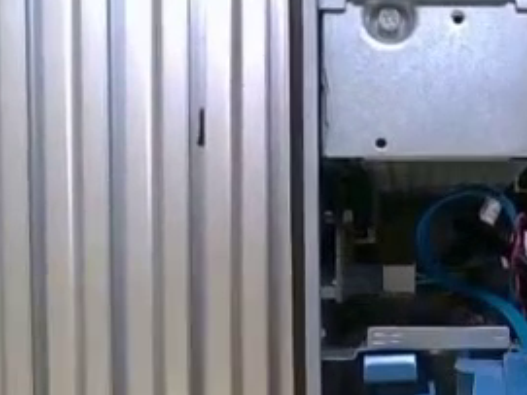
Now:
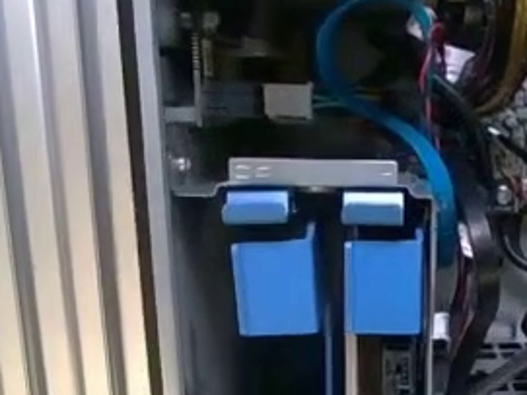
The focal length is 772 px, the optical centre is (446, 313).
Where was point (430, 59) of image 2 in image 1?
[518, 242]
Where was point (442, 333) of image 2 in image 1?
out of view
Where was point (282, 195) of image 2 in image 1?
[411, 357]
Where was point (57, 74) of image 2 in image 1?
[167, 260]
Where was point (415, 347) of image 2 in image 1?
out of view
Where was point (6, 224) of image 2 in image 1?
[111, 393]
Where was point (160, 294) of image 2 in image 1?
out of view
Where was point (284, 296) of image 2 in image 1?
out of view
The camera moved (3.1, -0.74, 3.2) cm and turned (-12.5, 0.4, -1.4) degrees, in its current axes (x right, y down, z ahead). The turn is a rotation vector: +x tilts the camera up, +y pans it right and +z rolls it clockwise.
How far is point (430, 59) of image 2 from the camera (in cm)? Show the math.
In image 1: (518, 242)
Lens distortion: small
With the camera's turn undone = (518, 242) rotated by (12.5, -0.4, 1.4) degrees = (520, 68)
Parallax in x = 520 - 430 = 90 px
Pixels from centre = 520 - 446 = 74 px
Depth = (focal length * move right - pixels from centre * move ahead) / parallax = (772 * 3.1 - 74 * 3.2) / 90 = (2393.2 - 236.8) / 90 = 2156.4 / 90 = 24.0 cm
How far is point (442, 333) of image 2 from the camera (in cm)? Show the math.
In image 1: out of view, so can't triangulate
Depth by eye ~ 27.0 cm
